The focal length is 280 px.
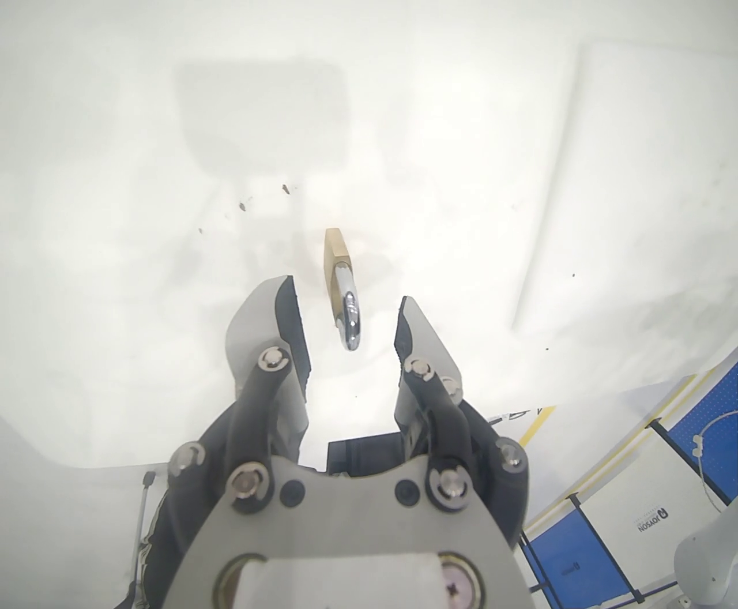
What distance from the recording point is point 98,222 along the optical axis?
0.415ft

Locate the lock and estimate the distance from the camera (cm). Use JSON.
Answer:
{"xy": [334, 252], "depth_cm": 13.3}

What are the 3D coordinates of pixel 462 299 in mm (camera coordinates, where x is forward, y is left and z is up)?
(203, -77, 4)

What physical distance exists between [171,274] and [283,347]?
0.331 ft

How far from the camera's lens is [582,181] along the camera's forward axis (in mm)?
163

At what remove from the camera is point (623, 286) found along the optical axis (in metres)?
0.230

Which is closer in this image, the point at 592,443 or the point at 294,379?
the point at 294,379

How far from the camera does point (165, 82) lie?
10.3 cm

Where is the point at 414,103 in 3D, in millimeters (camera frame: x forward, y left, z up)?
(124, -26, 93)

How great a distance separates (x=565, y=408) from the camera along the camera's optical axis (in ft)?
5.964

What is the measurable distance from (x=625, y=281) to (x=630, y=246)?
0.132 ft

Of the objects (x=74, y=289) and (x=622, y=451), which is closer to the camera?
(x=74, y=289)

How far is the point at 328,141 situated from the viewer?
12.7 centimetres

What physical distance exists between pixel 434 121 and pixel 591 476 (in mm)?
4473

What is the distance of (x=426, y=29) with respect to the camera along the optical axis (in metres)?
0.108

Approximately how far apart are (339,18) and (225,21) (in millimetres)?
44

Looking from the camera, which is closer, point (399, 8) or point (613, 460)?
point (399, 8)

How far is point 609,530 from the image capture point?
9.064 feet
